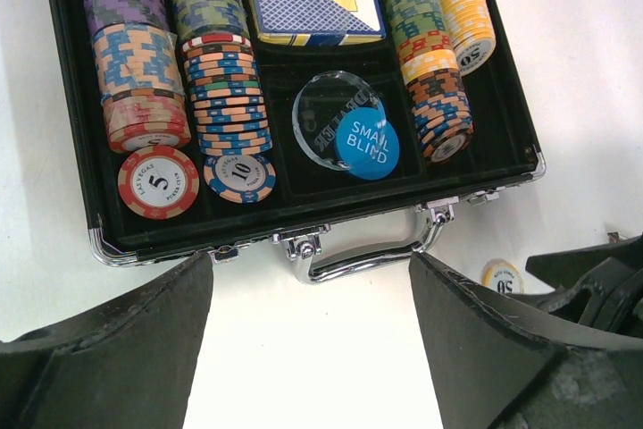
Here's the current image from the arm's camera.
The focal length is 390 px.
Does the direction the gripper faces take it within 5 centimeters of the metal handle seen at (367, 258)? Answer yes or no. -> no
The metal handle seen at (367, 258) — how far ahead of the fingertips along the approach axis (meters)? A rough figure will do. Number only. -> 0.06
